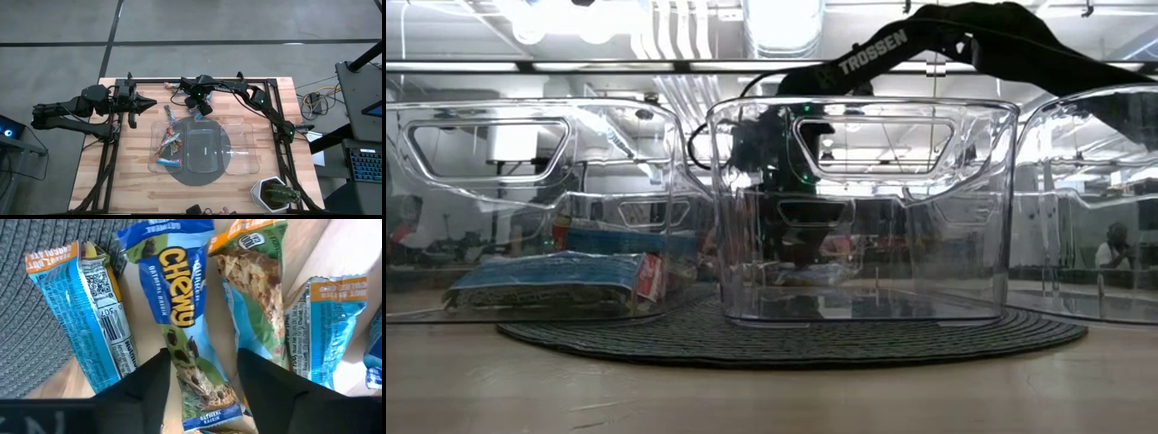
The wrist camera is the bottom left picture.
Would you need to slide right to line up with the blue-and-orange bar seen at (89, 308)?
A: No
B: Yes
A
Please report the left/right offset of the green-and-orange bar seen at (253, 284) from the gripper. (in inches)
0.7 inches right
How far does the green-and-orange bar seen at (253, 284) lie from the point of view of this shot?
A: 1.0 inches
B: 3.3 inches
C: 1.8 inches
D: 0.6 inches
B
